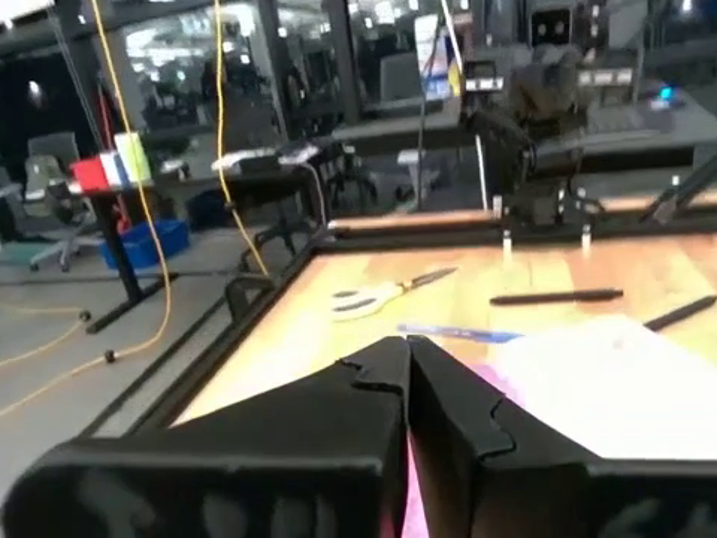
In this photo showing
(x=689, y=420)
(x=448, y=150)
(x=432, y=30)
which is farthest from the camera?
(x=432, y=30)

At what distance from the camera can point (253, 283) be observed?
0.682m

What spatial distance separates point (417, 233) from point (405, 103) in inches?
20.43

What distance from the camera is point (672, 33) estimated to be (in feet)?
9.317

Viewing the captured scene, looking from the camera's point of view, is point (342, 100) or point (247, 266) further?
point (247, 266)

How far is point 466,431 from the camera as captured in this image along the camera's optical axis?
0.067 m

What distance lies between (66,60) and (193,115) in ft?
3.280

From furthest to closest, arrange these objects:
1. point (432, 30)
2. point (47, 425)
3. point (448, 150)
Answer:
point (47, 425) → point (432, 30) → point (448, 150)

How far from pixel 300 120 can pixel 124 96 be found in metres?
1.467

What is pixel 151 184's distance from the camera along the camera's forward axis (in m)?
2.325

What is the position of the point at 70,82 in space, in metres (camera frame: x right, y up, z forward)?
(-2.332, 1.509, 3.918)

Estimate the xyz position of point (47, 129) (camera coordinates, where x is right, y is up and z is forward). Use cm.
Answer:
(-264.7, 118.8, 410.4)

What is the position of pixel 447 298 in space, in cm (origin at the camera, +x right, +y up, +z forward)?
(11.0, -3.6, 59.9)

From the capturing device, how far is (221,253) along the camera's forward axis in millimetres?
3675

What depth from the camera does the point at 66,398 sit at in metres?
2.159

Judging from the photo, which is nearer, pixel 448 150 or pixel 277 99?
pixel 448 150

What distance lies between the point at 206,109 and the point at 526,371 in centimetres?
397.2

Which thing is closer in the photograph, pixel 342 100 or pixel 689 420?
pixel 689 420

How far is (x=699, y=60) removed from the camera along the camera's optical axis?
2.867 metres

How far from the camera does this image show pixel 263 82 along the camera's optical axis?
3.727m

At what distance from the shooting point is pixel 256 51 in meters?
3.643

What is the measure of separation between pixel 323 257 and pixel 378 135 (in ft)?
1.413

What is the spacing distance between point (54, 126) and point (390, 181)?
2912 millimetres
